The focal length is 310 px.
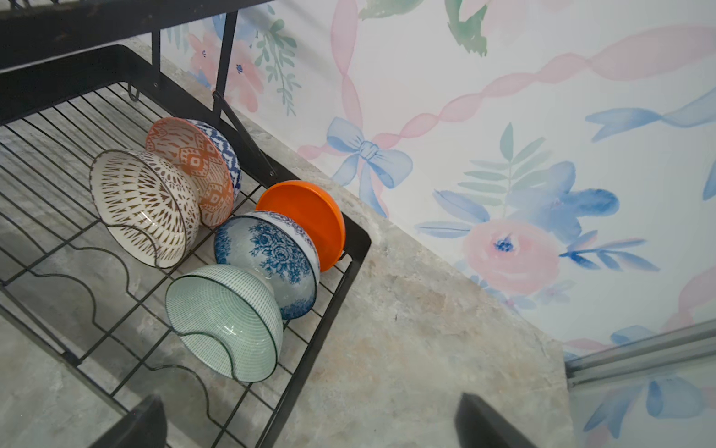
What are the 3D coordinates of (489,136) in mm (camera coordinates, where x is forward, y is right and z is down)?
(437, 167, -106)

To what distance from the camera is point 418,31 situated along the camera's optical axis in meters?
0.393

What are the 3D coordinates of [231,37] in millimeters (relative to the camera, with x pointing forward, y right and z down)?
(315, -135, -184)

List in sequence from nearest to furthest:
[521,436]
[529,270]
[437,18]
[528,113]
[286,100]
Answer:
[521,436] < [437,18] < [528,113] < [286,100] < [529,270]

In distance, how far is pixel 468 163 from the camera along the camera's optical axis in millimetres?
465

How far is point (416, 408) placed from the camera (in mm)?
378

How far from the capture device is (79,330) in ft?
0.793

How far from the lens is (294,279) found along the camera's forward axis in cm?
34.3

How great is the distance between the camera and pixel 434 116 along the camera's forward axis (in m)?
0.442

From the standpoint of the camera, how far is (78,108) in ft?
1.187

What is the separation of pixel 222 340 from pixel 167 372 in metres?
0.055

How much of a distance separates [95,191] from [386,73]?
36.7 centimetres

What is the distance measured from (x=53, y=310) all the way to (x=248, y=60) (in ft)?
1.313

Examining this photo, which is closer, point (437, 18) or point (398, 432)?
point (398, 432)

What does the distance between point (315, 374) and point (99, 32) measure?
0.325 m

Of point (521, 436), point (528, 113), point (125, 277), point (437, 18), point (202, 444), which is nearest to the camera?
point (521, 436)

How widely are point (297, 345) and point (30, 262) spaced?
0.275m

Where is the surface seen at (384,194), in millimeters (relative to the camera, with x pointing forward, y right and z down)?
(531, 39, -46)

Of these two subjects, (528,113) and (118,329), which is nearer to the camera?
(118,329)

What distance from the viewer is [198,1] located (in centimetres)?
17.9

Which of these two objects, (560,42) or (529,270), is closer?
(560,42)

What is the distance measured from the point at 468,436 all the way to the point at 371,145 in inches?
17.10

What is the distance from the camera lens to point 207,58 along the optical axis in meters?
0.484
